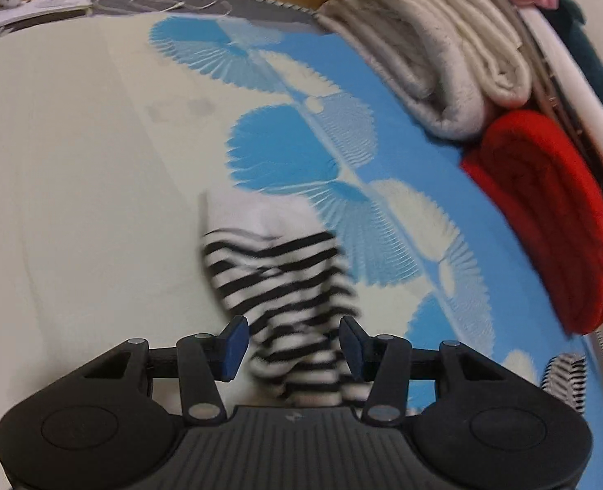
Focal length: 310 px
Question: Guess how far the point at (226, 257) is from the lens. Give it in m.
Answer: The depth is 0.201 m.

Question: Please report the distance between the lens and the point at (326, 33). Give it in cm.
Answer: About 62.1 cm.

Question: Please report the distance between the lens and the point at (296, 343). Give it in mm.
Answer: About 181 mm.

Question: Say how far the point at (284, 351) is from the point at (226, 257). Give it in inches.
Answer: It's about 2.9 in.

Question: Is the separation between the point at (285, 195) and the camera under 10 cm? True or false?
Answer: False.

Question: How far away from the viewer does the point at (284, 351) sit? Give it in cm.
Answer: It's 17.9 cm away.

